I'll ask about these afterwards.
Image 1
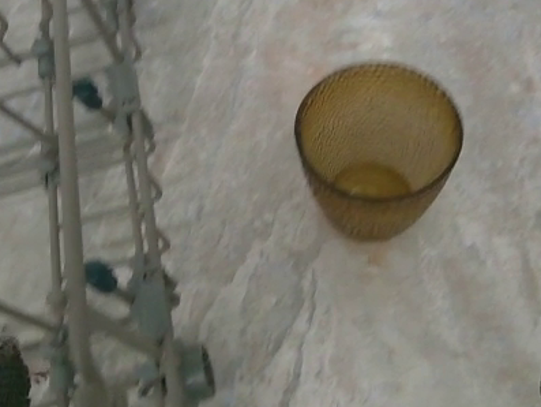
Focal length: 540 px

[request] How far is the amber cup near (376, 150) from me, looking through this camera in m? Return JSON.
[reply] {"value_m": 0.302}
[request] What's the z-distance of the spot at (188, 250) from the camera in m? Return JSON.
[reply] {"value_m": 0.305}
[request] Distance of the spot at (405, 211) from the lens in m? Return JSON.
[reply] {"value_m": 0.233}
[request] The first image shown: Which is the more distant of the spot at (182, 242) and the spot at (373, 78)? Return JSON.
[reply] {"value": "spot at (182, 242)"}
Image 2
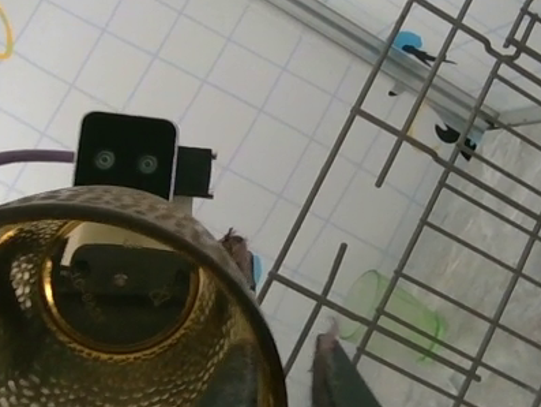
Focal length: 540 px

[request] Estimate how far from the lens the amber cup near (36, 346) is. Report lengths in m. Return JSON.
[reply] {"value_m": 0.131}
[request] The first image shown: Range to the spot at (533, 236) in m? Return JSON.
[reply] {"value_m": 0.286}
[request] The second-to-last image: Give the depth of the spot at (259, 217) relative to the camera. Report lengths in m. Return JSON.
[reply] {"value_m": 0.308}
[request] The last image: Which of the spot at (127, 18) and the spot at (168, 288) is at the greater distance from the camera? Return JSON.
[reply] {"value": "spot at (127, 18)"}
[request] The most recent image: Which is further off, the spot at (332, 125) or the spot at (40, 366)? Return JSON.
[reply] {"value": "spot at (332, 125)"}
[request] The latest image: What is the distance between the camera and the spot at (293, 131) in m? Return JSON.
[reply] {"value_m": 0.754}
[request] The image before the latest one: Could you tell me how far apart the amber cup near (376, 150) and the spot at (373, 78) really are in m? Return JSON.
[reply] {"value_m": 0.058}
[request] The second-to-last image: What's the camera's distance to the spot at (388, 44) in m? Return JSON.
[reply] {"value_m": 0.351}
